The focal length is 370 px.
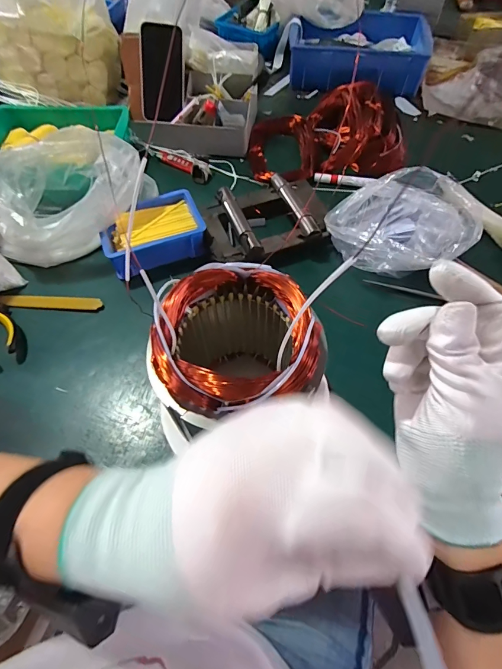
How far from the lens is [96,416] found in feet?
1.473

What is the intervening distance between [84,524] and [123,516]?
0.067 feet

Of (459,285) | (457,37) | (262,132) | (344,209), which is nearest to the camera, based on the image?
(459,285)

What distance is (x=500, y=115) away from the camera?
77.4 cm

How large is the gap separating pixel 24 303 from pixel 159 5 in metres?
0.543

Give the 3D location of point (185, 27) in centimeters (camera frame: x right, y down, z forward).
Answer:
(-11.3, -52.9, 63.7)

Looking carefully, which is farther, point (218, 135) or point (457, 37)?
point (457, 37)

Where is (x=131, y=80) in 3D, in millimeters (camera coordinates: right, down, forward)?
(-212, -452, 656)

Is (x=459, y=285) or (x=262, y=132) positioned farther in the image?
(x=262, y=132)

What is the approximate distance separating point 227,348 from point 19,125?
0.610m

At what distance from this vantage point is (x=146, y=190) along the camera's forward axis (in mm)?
585

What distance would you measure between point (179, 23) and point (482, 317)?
730 millimetres

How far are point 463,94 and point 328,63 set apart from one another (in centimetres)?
29.1

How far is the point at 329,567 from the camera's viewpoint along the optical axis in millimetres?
154

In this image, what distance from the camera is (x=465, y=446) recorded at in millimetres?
203

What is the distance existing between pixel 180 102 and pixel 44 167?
0.276m

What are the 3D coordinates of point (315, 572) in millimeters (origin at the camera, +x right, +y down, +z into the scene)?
(27, 98, 153)

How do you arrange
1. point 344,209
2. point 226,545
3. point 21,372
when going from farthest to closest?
point 344,209 → point 21,372 → point 226,545

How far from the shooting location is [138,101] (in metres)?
0.669

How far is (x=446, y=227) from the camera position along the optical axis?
492 mm

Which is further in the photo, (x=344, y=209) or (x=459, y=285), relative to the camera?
(x=344, y=209)

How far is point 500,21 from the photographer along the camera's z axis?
910 millimetres

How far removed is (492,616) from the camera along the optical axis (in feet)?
0.699
